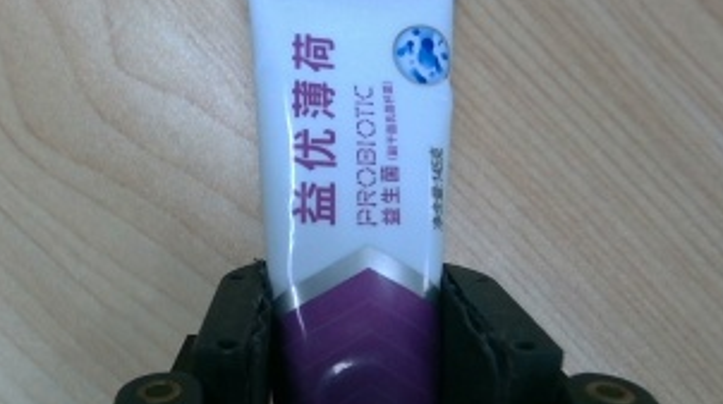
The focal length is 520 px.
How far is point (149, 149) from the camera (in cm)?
11.6
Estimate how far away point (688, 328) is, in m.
0.111
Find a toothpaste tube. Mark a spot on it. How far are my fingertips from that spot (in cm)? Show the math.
Where the fingertips would meet: at (351, 302), depth ~ 11.2 cm
Toothpaste tube: at (355, 39), depth ~ 8.6 cm
Ahead = object depth - fingertip depth = 8.6 - 11.2 = -2.6 cm
Right of the fingertips ~ -0.1 cm
Down from the fingertips ~ -4.5 cm
Straight-line distance = sqrt(ahead**2 + right**2 + down**2) = sqrt((-2.6)**2 + (-0.1)**2 + (-4.5)**2) = 5.2 cm
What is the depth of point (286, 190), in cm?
8.5
